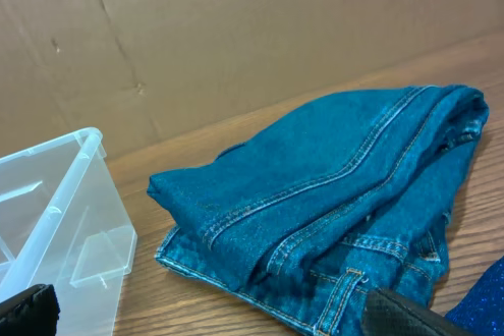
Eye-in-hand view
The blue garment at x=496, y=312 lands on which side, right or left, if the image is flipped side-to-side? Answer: Left.
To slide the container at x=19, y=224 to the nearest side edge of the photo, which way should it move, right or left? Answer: Left.
